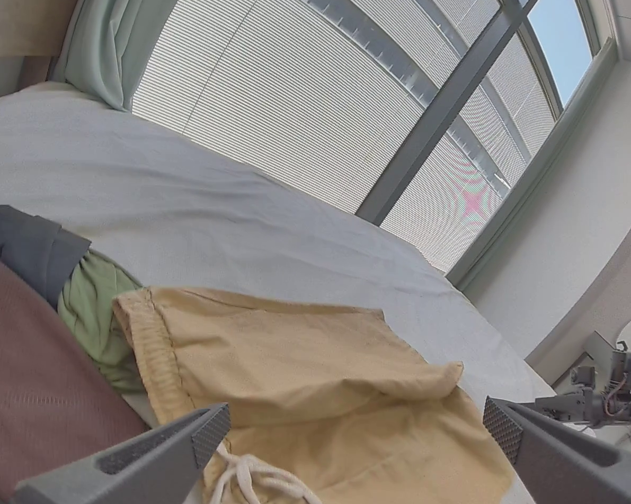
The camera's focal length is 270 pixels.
Q1. From where this photo was taken, how far away is point <513, 267>?
A1. about 1.76 m

Q2. depth from camera for point <518, 165>
A2. about 1.73 m

Q3. In terms of distance from the camera, does point <195, 101> exceed point <458, 61>? True or false?
A3. false

Q4. Can you measure point <584, 133> to point <195, 101>?
A4. about 2.62 m

